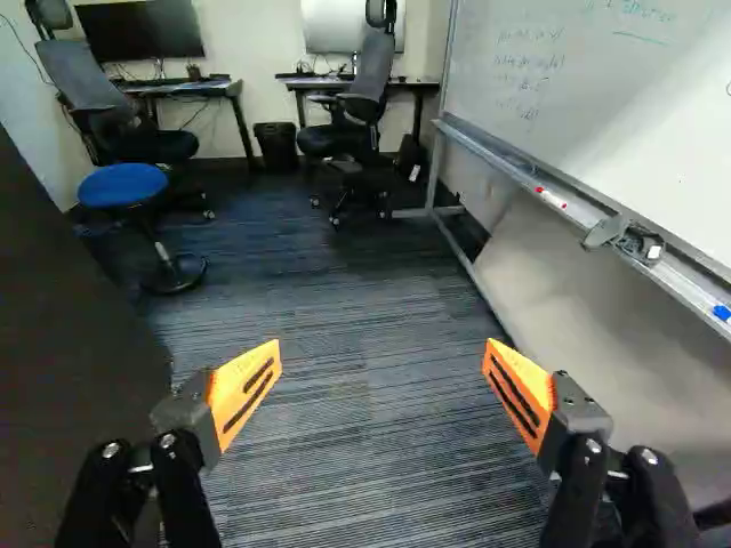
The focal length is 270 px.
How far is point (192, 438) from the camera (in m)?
0.108
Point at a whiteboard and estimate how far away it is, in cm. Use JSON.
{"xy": [610, 90], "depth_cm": 61.3}
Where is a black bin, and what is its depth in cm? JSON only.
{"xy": [275, 136], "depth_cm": 249.7}
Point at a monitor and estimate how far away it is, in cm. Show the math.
Position in the image: (155, 29)
Opposite edges: (86, 33), (198, 27)
Size in the image = √((198 - 86)² + (33 - 27)²) = 112 px
True size ≈ 82.5 cm
Distance from the camera = focal length · true size / size in the image = 270 · 82.5 / 112 = 198.9 cm
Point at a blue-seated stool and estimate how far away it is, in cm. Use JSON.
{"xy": [120, 188], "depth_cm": 109.8}
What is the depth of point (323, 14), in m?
2.054
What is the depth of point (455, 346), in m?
1.205
